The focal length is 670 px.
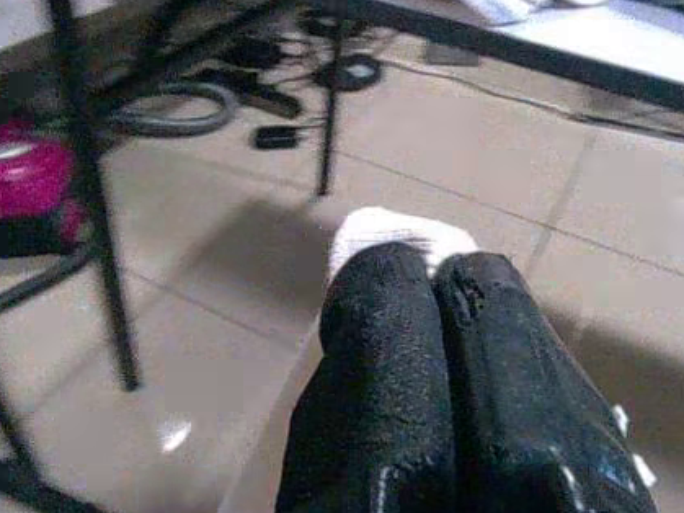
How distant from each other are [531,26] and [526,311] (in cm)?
35.7

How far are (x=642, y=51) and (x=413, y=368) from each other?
1.225 feet

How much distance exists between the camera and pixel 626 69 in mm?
359

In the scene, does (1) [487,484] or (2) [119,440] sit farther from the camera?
(2) [119,440]

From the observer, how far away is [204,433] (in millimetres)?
930

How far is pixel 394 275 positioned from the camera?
80mm

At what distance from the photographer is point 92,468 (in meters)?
0.89

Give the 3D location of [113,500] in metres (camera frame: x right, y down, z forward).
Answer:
(-0.289, 0.310, 0.868)

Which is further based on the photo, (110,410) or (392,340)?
(110,410)

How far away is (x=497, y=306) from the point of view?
7.6cm

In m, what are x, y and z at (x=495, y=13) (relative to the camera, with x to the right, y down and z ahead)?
(0.091, -0.143, 0.381)

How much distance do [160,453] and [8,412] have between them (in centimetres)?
19.5

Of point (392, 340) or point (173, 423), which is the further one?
point (173, 423)

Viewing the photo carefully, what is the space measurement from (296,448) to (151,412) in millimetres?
941

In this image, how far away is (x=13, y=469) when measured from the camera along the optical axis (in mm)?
862

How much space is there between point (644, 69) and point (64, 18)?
1.794 feet

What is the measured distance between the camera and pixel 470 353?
0.229 feet

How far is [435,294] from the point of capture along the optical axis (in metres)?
0.09

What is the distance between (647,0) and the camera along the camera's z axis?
427 millimetres

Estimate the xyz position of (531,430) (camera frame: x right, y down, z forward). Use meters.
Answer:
(0.017, 0.016, 0.059)
